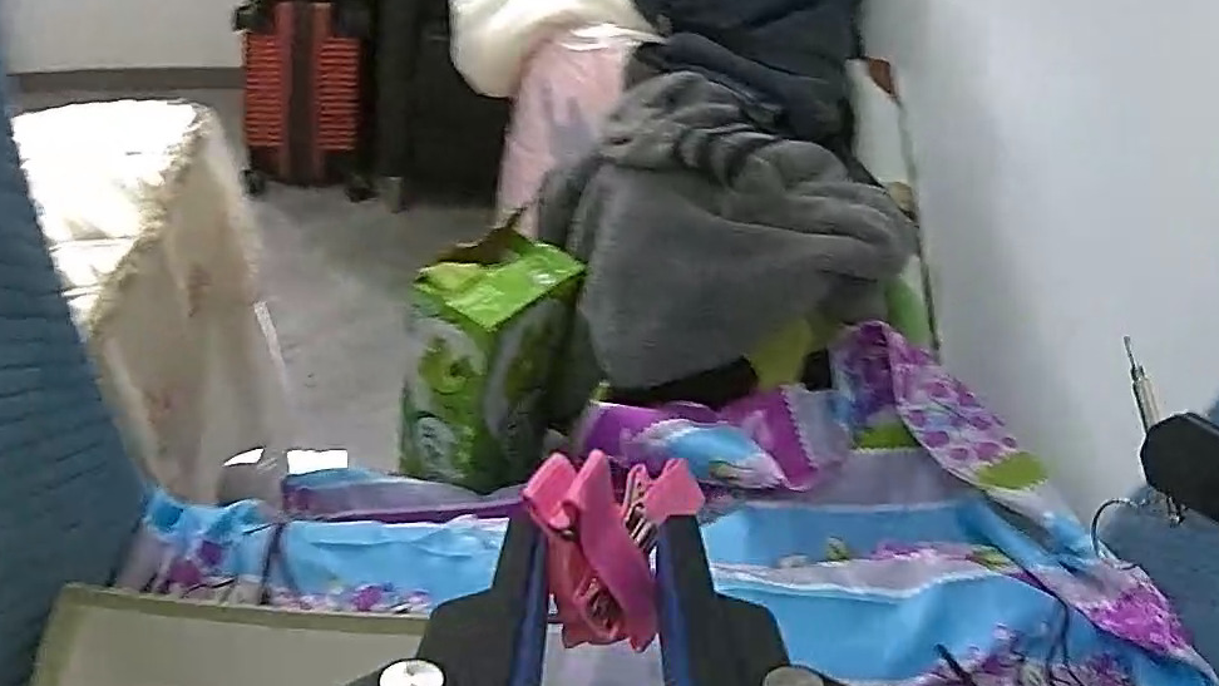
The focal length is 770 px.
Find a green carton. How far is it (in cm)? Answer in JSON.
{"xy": [493, 310], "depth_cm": 80.9}
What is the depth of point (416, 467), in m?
0.96
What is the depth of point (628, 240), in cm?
80.7
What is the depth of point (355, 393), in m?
1.18
